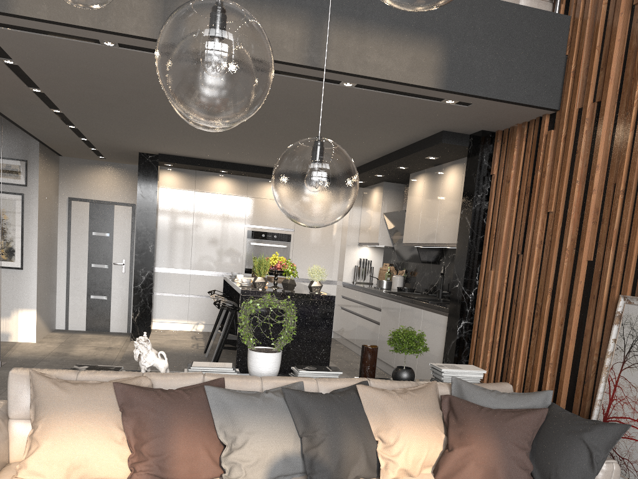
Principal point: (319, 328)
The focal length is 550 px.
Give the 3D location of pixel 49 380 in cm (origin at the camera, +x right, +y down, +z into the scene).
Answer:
(-132, 25, 266)

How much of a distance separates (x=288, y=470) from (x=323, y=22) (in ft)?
8.57

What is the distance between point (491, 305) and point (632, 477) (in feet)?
5.96

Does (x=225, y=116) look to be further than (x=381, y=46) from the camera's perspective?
No

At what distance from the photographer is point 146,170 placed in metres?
7.24

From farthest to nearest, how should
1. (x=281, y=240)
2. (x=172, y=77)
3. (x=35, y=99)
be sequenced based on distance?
(x=281, y=240), (x=35, y=99), (x=172, y=77)

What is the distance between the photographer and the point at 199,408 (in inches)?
108

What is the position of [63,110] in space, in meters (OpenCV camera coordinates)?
(-2.38, -2.03, 5.08)

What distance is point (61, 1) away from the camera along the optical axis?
293 cm

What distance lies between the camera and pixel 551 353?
3653mm

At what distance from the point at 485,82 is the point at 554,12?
0.75 m

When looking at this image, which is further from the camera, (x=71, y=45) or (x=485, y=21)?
(x=485, y=21)

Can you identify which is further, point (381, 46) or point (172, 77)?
point (381, 46)

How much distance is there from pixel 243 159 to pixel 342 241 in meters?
2.00

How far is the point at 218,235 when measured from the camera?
312 inches

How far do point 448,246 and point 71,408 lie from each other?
3.88 m

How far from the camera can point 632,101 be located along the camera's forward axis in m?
3.09

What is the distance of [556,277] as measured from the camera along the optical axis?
3.69m

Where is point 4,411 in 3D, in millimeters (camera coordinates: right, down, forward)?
(-1611, 424, 2790)

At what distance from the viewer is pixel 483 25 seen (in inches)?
138

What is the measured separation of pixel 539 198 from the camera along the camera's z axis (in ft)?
12.7

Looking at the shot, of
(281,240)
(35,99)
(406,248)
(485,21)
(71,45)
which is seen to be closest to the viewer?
(71,45)

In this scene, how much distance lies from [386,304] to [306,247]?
7.57ft
